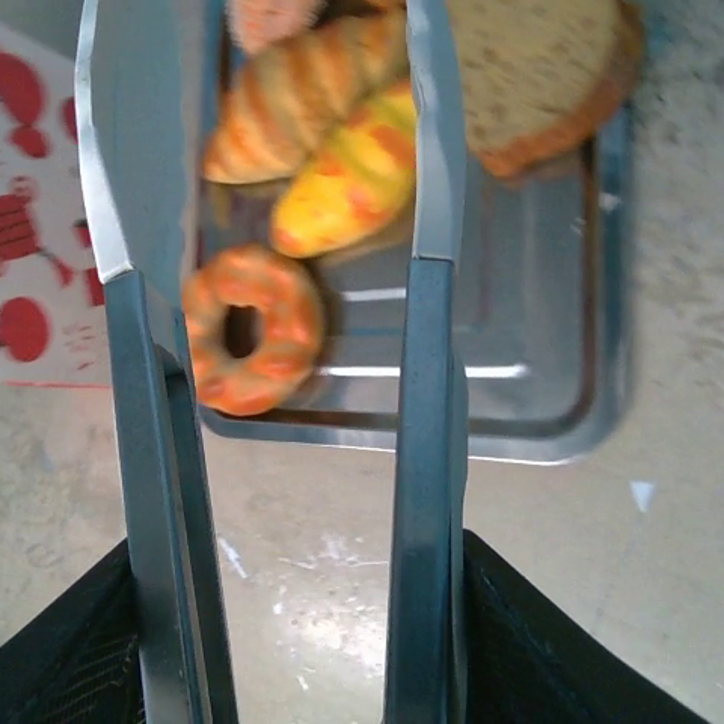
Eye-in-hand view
Input: Reading the image from its right edge, does the brown slice at (x=548, y=76) come later than the croissant at (x=299, y=94)?
A) no
B) yes
Output: A
Input: If a vertical line is drawn on the image halfway between the croissant at (x=299, y=94) and the brown slice at (x=548, y=76), is the brown slice at (x=548, y=76) to its left or right?
A) left
B) right
Output: B
Input: To tow the donut at (x=251, y=329) further from the centre of the photo, which side of it should the rope be tied to, left or right?
A) left
B) right
Output: A
